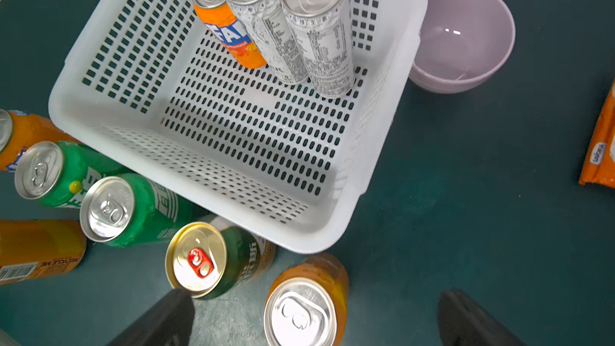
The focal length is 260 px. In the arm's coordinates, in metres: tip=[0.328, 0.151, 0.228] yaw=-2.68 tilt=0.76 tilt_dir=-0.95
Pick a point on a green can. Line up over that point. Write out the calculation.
Green can: pixel (59, 168)
Spot straight below the gripper: (332, 270)
Gap right in the picture ≈ -0.266 m
Gap up in the picture ≈ 0.083 m
Picture right, in the arm's axes = (cos(yaw), sin(yaw)) = (cos(-2.68), sin(-2.68)) = (-0.895, -0.445)
Picture up, in the arm's axes = (-sin(yaw), cos(yaw)) = (0.445, -0.895)
Move = gap right × picture right + gap up × picture up = -0.266 × (-0.895, -0.445) + 0.083 × (0.445, -0.895) = (0.275, 0.044) m
Goal = tip + move = (0.328, 0.151) + (0.275, 0.044) = (0.603, 0.195) m
Distance to move = √(0.275² + 0.044²) = 0.278 m
Already lined up (within 0.02 m)? 0.278 ≥ 0.02, so no
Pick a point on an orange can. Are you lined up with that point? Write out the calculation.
Orange can: pixel (6, 131)
Spot straight below the gripper: (332, 270)
Gap right in the picture ≈ -0.339 m
Gap up in the picture ≈ 0.122 m
Picture right, in the arm's axes = (cos(yaw), sin(yaw)) = (cos(-2.68), sin(-2.68)) = (-0.895, -0.445)
Picture up, in the arm's axes = (-sin(yaw), cos(yaw)) = (0.445, -0.895)
Move = gap right × picture right + gap up × picture up = -0.339 × (-0.895, -0.445) + 0.122 × (0.445, -0.895) = (0.358, 0.042) m
Goal = tip + move = (0.328, 0.151) + (0.358, 0.042) = (0.686, 0.193) m
Distance to move = √(0.358² + 0.042²) = 0.360 m
Lined up (within 0.02 m)? 0.360 ≥ 0.02, so no
